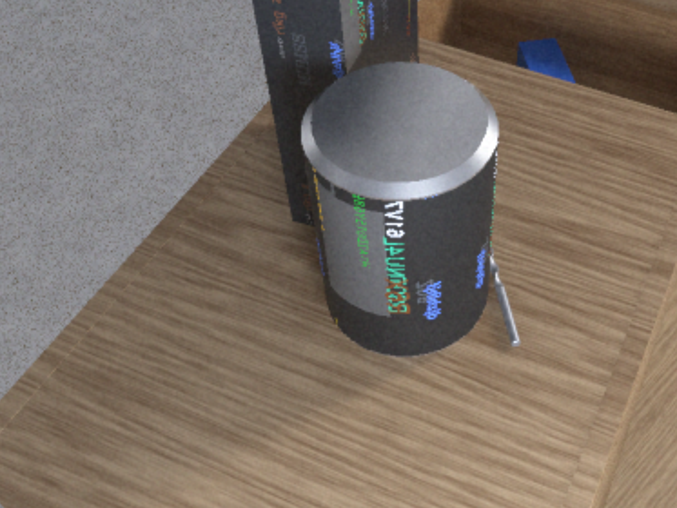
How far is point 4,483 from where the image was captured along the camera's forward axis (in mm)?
391

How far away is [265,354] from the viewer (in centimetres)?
40.9

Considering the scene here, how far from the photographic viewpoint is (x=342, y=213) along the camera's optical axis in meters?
0.33

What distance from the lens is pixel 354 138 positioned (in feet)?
1.09

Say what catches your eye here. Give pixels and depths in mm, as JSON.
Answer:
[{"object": "can", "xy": [403, 204], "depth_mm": 318}]

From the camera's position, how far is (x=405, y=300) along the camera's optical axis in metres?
0.36

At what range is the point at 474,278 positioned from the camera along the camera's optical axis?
0.37m

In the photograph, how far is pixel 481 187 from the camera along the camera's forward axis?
0.33 meters

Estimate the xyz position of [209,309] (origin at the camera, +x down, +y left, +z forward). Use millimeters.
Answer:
(24, 56, 427)

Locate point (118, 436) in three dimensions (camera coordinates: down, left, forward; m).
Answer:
(0.072, 0.086, 0.392)

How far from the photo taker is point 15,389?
0.41m
